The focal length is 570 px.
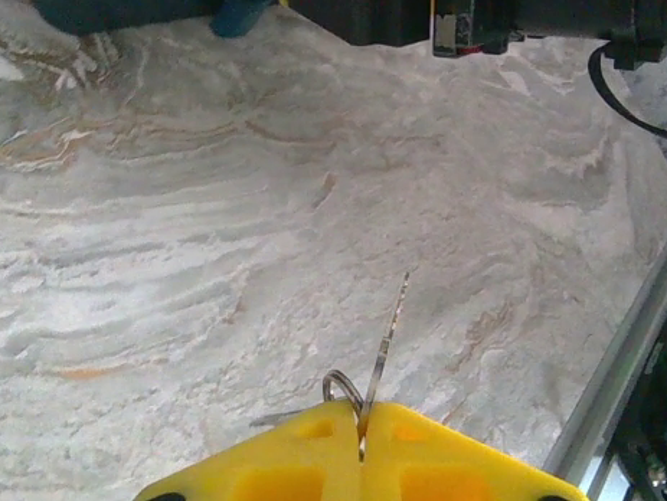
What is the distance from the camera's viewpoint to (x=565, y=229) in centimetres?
42.0

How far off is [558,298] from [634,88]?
37.7 centimetres

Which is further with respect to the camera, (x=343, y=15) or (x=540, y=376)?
(x=540, y=376)

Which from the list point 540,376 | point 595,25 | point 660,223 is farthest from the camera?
point 660,223

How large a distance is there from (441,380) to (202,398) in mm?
130

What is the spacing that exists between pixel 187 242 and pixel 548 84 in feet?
1.22

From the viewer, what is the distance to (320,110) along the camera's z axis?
29.3 centimetres

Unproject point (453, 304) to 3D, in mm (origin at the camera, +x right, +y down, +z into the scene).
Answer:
(66, 30, 313)

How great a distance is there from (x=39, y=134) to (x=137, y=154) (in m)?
0.04

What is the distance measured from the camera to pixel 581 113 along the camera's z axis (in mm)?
499

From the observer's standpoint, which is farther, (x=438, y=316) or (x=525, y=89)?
(x=525, y=89)

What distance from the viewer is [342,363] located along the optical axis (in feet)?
0.84

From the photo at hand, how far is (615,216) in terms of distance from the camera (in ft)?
1.58

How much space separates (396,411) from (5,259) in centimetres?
15.3

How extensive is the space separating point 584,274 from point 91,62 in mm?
356

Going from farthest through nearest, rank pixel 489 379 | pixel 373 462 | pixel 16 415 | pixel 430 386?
pixel 489 379 → pixel 430 386 → pixel 16 415 → pixel 373 462

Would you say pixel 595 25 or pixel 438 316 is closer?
pixel 595 25

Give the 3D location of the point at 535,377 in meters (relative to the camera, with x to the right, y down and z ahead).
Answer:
(0.122, 0.077, 0.342)

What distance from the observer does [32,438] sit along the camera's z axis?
0.17m

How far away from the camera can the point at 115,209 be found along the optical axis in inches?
8.31

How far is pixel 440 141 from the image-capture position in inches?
13.85

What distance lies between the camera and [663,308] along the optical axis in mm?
474

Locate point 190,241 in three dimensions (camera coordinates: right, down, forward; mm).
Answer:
(-57, -4, 227)
